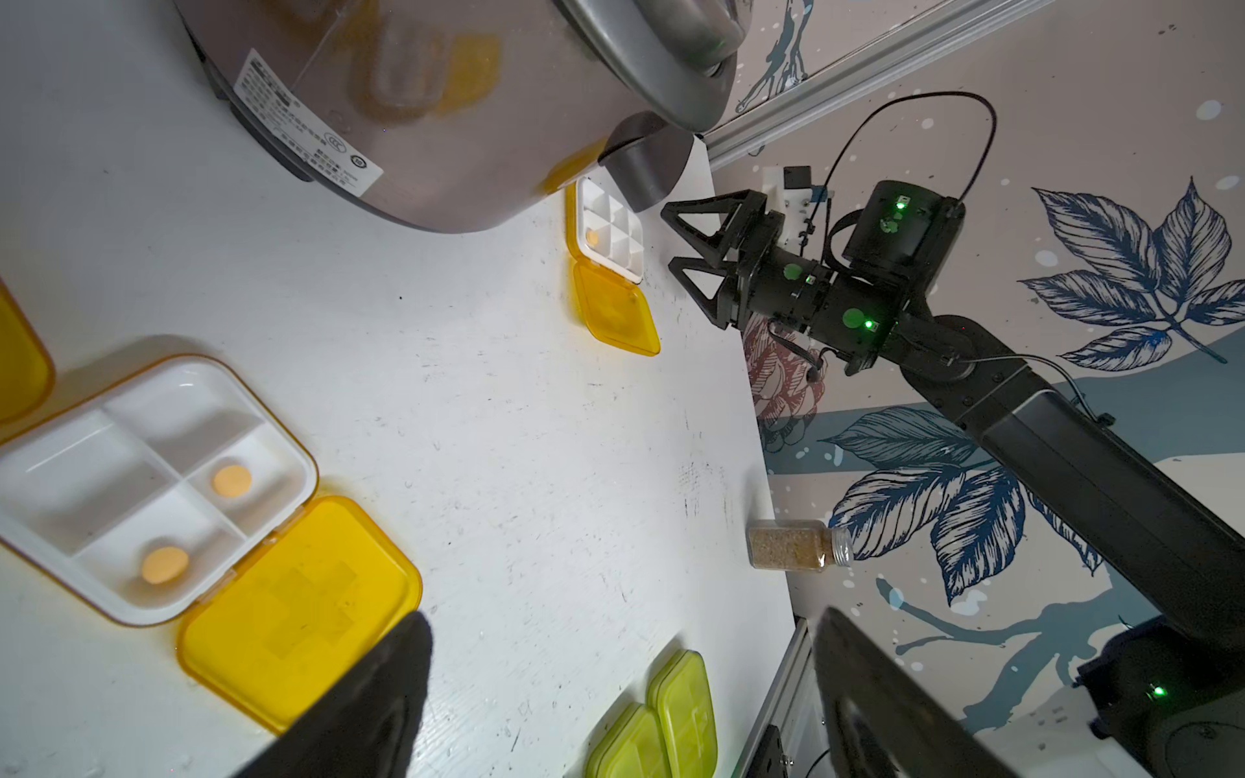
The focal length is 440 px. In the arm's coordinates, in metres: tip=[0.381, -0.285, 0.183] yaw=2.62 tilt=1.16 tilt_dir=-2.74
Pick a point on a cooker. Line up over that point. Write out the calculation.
Cooker: pixel (437, 156)
Spot straight below the gripper: (310, 590)
Error right in the image ≈ -0.020 m (measured parallel to the ground, though from here the point appears right of the landing spot)
Error up in the image ≈ 0.151 m
Image right, in the arm's axes = (cos(yaw), sin(yaw)) = (cos(2.62), sin(2.62)) = (-0.867, 0.498)
Image up, in the arm's axes = (-sin(yaw), cos(yaw)) = (-0.498, -0.867)
Move = error right × image right + error up × image up = -0.020 × (-0.867, 0.498) + 0.151 × (-0.498, -0.867) = (-0.058, -0.141) m
Goal = tip + move = (0.381, -0.285) + (-0.058, -0.141) = (0.323, -0.426) m
Length of the move = √((-0.058)² + (-0.141)²) = 0.152 m
Lined up already (within 0.02 m)? 0.152 ≥ 0.02, so no
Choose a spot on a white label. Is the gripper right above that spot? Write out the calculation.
White label: pixel (305, 121)
Spot straight below the gripper: (310, 590)
Error right in the image ≈ -0.056 m
Error up in the image ≈ 0.156 m
Image right, in the arm's axes = (cos(yaw), sin(yaw)) = (cos(2.62), sin(2.62)) = (-0.867, 0.498)
Image up, in the arm's axes = (-sin(yaw), cos(yaw)) = (-0.498, -0.867)
Move = error right × image right + error up × image up = -0.056 × (-0.867, 0.498) + 0.156 × (-0.498, -0.867) = (-0.029, -0.163) m
Goal = tip + move = (0.381, -0.285) + (-0.029, -0.163) = (0.352, -0.448) m
Length of the move = √((-0.029)² + (-0.163)²) = 0.166 m
Lined up (within 0.02 m)? 0.166 ≥ 0.02, so no
